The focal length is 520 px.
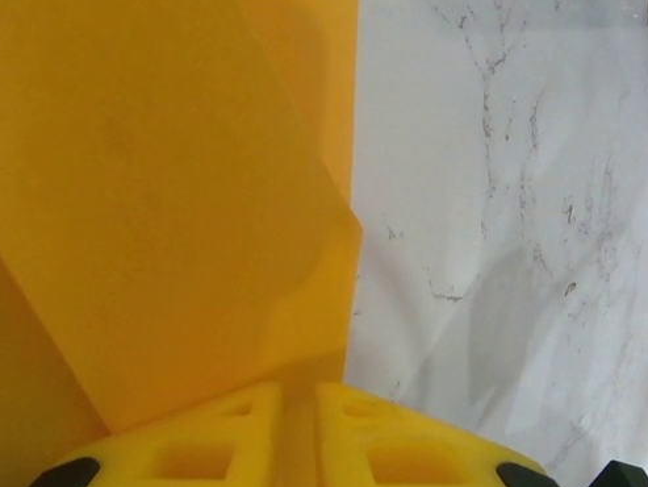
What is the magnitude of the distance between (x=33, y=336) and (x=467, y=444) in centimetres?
5.6

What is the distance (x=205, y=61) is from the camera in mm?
66

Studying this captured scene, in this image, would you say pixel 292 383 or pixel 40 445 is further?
pixel 292 383

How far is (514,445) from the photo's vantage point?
22.5 cm

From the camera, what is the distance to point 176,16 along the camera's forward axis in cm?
6.2

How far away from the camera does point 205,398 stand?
7.7 centimetres

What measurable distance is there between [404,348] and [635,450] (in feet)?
1.99

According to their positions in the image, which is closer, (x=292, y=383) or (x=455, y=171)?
(x=292, y=383)

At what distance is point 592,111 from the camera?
0.680ft

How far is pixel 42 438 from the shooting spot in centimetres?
6.0

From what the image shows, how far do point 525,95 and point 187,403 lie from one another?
0.13 m

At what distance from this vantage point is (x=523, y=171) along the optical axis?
6.54 inches

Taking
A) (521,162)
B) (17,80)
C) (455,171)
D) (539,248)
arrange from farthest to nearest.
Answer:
(539,248), (521,162), (455,171), (17,80)

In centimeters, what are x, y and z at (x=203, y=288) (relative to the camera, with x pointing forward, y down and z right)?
(7.2, 0.6, -1.7)

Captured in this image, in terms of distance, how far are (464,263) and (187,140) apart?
0.331 feet

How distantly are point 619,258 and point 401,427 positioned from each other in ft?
0.93

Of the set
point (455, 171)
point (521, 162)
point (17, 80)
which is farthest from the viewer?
point (521, 162)

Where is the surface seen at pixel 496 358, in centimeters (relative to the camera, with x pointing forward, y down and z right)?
(18.4, 4.0, 6.0)

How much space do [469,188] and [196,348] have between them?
0.303ft

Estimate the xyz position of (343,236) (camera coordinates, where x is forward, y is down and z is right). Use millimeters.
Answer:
(95, -1, 4)

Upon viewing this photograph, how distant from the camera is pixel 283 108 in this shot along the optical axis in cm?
7.8

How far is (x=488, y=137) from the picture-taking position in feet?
0.46
